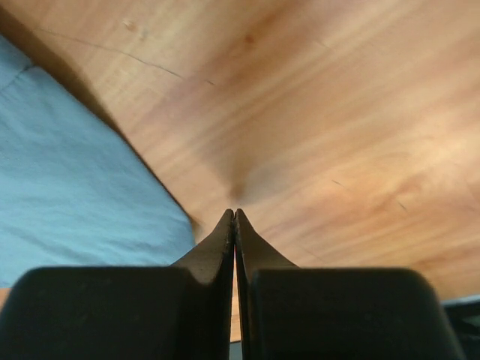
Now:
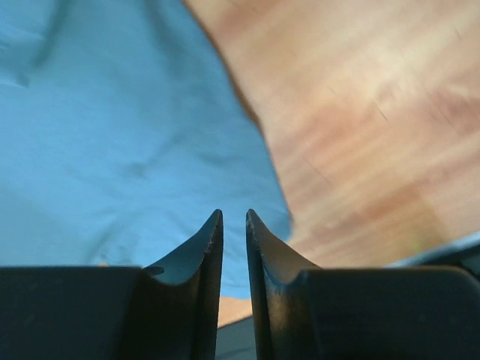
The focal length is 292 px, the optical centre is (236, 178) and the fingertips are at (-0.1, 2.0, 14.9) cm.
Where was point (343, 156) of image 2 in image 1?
[344, 239]
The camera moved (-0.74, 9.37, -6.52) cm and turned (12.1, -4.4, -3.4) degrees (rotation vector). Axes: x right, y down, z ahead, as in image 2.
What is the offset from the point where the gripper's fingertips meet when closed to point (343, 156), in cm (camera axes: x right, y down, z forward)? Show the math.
Match in image 1: (344, 239)
Lens distortion: small
Corrected for the turn = (344, 239) rotated by (-12.1, 4.4, 3.4) degrees = (373, 319)
Disparity in y = 319 - 156 = 163 px
Pixels from centre = 319 - 178 = 141 px
Depth = (focal length · move down - pixels from centre · move ahead) / disparity = (292 · 9.37 - 141 · (-6.52)) / 163 = (2736.04 - (-919.32)) / 163 = 3655.36 / 163 = 22.4 cm
Right of the camera = (x - centre x) · depth / focal length = (343 - 236) · 22.4 / 292 = 8.2 cm
Down from the camera = (y - centre y) · depth / focal length = (156 - 178) · 22.4 / 292 = -1.7 cm
Offset = (right, down, depth) - fingertips = (8.2, -1.7, 22.4) - (-0.1, 2.0, 14.9) = (8.3, -3.7, 7.5) cm
If I closed now, would that point be between the fingertips? no
